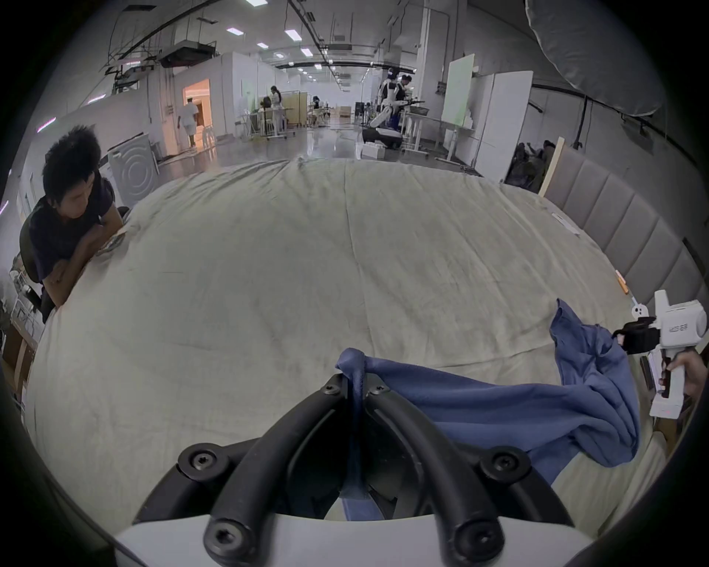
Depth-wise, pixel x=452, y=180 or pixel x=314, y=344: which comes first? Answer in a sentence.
In the comparison between pixel x=452, y=180 and pixel x=314, y=344, the closer to the camera is pixel x=314, y=344.
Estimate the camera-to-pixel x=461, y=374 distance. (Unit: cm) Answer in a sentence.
Pixel x=461, y=374 has a depth from the camera of 18.3 centimeters.
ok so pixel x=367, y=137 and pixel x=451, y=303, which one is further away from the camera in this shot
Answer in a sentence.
Seen from the camera, of pixel x=367, y=137 and pixel x=451, y=303 the further one is pixel x=367, y=137.
